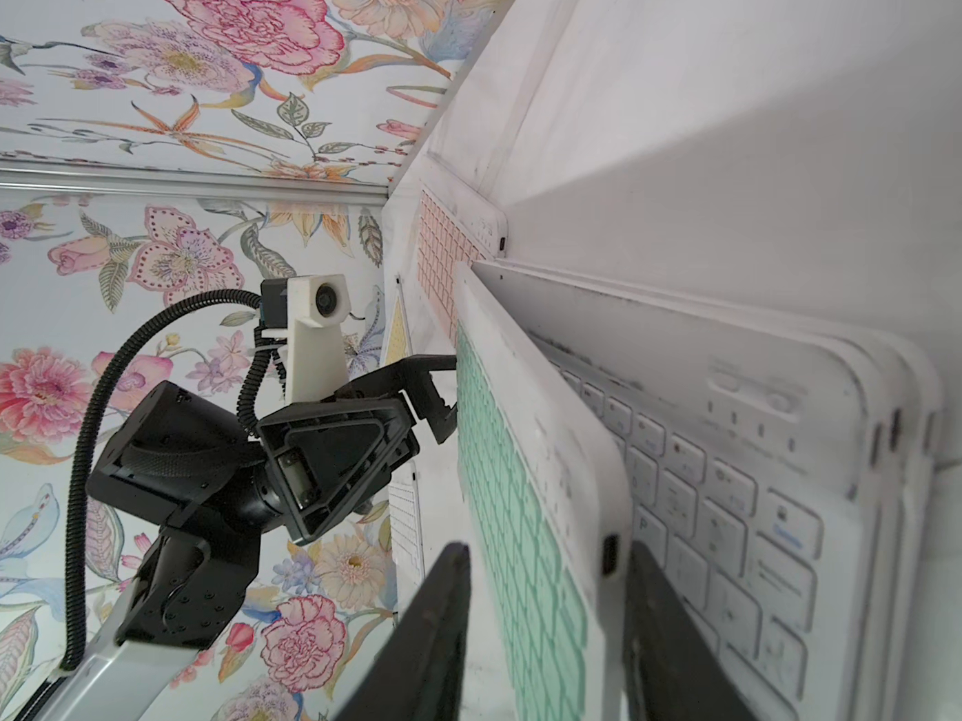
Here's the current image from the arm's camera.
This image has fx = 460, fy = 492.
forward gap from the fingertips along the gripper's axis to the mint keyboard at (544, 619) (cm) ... 0.8
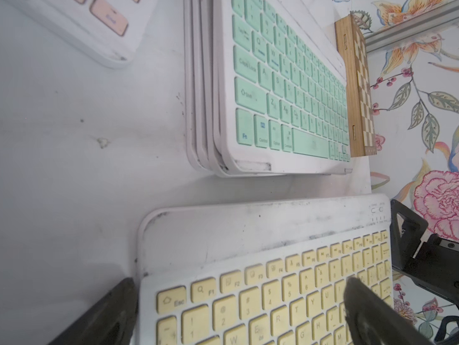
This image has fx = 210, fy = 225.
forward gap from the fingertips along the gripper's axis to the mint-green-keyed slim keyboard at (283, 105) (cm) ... 9.6
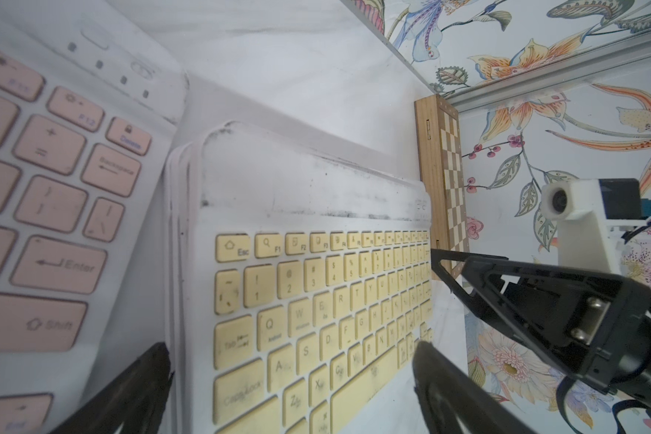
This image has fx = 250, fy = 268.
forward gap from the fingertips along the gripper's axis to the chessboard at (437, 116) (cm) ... 29.4
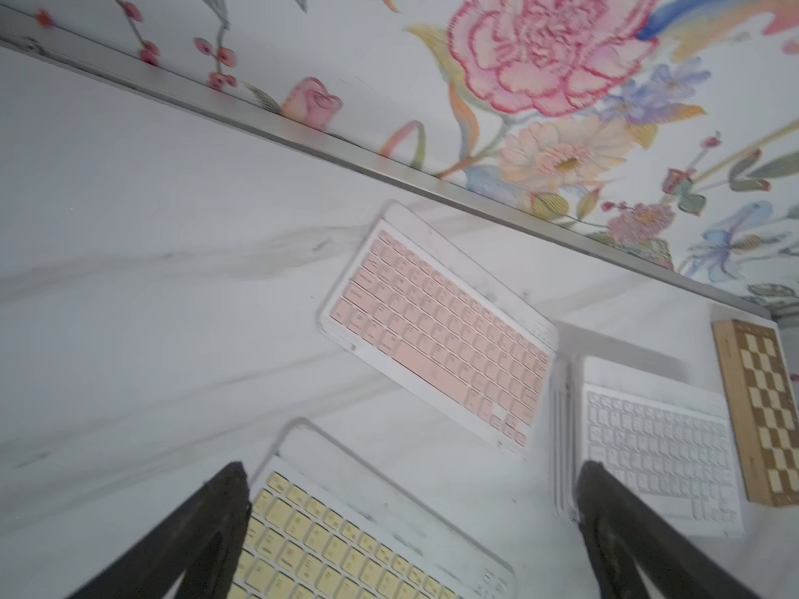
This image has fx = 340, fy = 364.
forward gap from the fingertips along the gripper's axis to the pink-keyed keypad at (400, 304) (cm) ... 22.0
